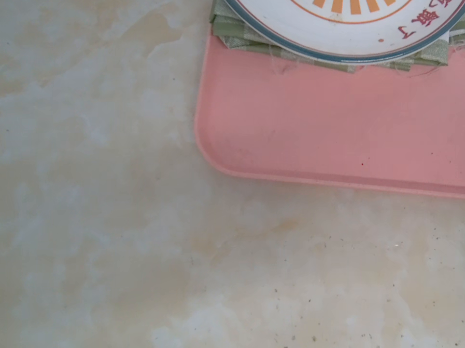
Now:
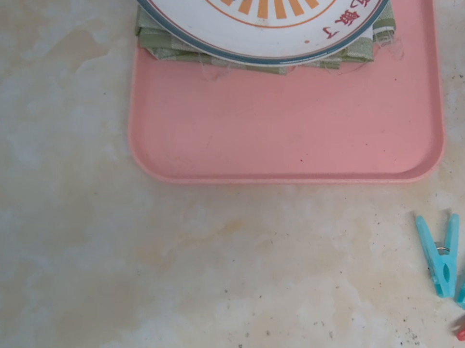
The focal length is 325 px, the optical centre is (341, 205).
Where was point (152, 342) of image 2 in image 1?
[200, 333]
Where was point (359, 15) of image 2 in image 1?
[438, 15]
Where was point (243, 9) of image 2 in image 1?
[318, 2]
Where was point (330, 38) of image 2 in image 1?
[406, 38]
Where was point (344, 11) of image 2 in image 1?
[422, 10]
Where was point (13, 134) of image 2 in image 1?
[86, 111]
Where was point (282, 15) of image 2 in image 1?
[357, 10]
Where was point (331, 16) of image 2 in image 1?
[408, 14]
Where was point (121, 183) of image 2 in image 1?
[182, 170]
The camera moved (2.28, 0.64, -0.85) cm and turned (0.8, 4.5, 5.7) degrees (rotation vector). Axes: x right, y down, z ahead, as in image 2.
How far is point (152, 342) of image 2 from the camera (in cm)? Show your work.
Match in image 1: (200, 333)
Lens distortion: small, but non-square pixels can throw off triangulation
Depth ≈ 20.3 cm
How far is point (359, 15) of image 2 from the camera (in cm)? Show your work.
Match in image 1: (438, 15)
Lens distortion: small, but non-square pixels can throw off triangulation
Depth ≈ 23.3 cm
